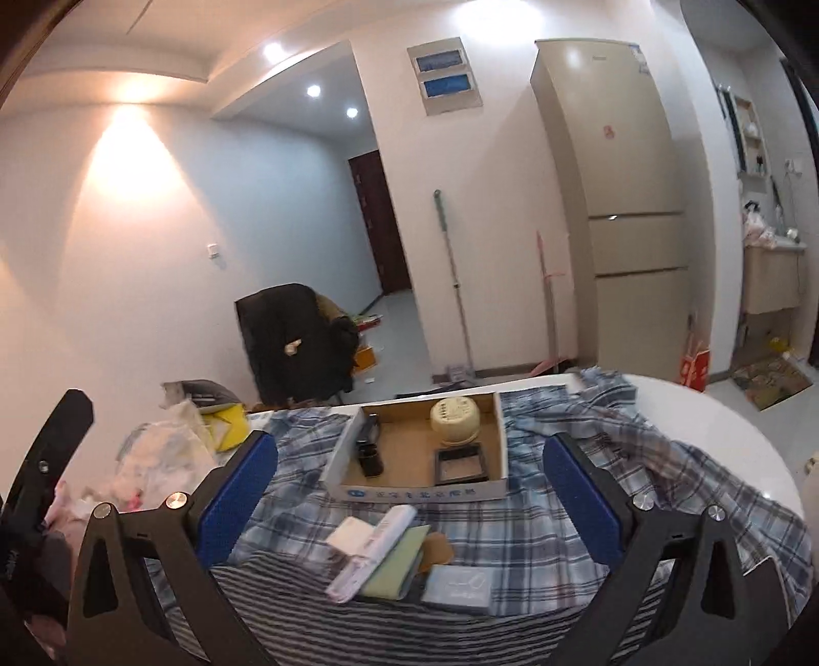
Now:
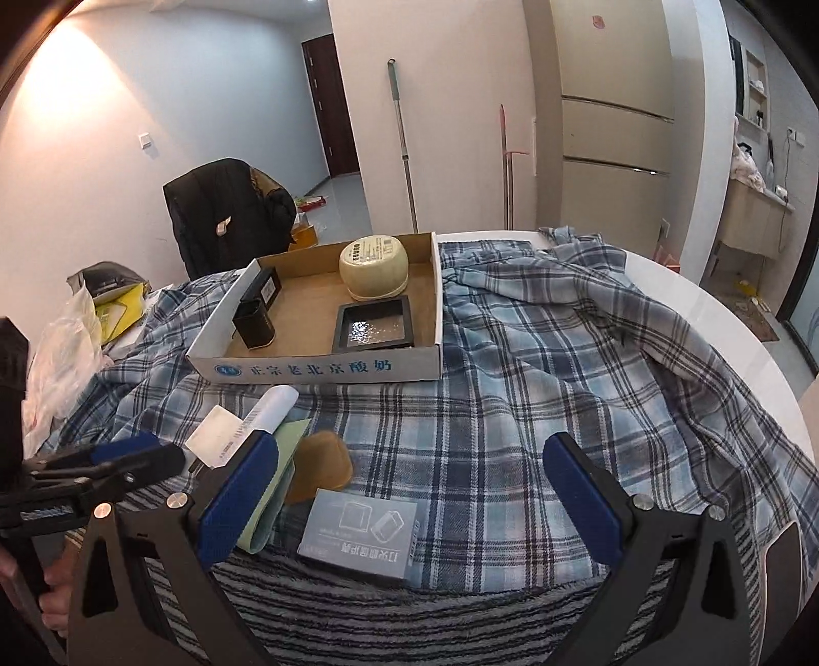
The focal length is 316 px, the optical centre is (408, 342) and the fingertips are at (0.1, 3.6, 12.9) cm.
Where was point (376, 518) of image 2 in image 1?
[470, 578]
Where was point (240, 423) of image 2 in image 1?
[374, 529]
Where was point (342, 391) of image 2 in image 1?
[442, 508]
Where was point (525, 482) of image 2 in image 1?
[557, 553]
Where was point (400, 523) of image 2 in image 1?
[484, 579]
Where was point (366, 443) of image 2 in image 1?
[460, 538]
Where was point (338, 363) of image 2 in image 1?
[441, 491]
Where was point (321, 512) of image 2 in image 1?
[436, 577]
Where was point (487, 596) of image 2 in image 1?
[534, 613]
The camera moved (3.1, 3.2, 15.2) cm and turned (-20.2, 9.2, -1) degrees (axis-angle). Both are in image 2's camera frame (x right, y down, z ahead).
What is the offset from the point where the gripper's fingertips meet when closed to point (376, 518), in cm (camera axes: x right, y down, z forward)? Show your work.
In image 1: (470, 578)
Lens distortion: too large to triangulate
Depth by eye ≈ 15.7 cm
Right of the camera ≈ -1.8 cm
Down from the camera ≈ 9.9 cm
Offset = (right, down, depth) − fingertips = (-1.8, 9.9, 15.7) − (0.1, 3.6, 12.9) = (-1.9, 6.3, 2.8) cm
Between the fingers? no
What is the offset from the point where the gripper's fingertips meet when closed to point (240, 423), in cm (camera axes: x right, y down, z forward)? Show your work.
In image 1: (374, 529)
Lens distortion: too large to triangulate
Depth by eye ≈ 21.6 cm
Right of the camera ≈ -13.2 cm
Down from the camera ≈ 6.4 cm
Offset = (right, down, depth) − fingertips = (-13.2, 6.4, 21.6) − (0.1, 3.6, 12.9) = (-13.3, 2.8, 8.7) cm
Between the fingers? no
